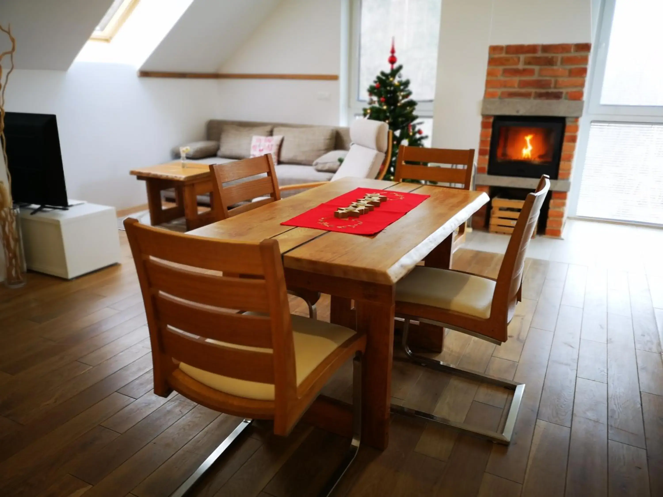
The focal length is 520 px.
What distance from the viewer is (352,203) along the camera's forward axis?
2166 mm

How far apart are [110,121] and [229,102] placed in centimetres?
167

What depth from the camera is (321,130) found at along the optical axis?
537 centimetres

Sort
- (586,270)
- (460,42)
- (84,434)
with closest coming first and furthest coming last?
(84,434) → (586,270) → (460,42)

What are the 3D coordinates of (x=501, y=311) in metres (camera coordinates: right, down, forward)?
(0.57, 0.21, 1.75)

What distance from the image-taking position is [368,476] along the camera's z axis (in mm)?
1715

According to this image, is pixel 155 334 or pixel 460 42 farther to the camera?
pixel 460 42

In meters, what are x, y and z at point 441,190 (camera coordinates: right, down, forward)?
(0.54, -0.29, 2.56)

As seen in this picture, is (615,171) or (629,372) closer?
(629,372)

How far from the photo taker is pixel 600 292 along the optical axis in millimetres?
3262

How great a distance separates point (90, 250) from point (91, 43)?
259 centimetres

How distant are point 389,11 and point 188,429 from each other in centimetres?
470

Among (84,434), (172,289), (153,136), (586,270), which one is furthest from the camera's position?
(153,136)

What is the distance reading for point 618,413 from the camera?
2051 millimetres

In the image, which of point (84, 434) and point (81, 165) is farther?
point (81, 165)

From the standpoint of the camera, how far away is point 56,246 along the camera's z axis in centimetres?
336

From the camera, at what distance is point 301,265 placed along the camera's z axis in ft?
5.07

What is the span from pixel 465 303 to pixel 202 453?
1078mm

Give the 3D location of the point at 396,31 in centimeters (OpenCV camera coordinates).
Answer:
(67, -223, 532)

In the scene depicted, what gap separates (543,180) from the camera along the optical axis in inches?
73.0

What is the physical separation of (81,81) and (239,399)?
170 inches

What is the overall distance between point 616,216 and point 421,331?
3253 millimetres

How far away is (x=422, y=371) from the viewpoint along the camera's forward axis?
7.71ft
